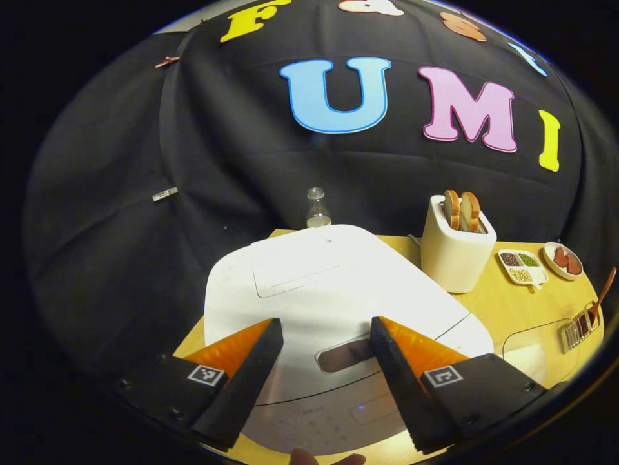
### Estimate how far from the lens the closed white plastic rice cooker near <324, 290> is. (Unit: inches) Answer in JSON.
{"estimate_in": 8}

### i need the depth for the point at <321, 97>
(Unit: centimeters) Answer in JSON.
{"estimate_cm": 47}

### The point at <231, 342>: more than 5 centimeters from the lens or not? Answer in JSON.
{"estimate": true}

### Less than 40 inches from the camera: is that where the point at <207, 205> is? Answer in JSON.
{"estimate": true}

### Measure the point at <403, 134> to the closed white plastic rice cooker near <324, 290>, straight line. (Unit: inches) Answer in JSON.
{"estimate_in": 21}

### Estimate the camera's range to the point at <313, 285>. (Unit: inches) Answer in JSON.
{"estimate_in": 8}

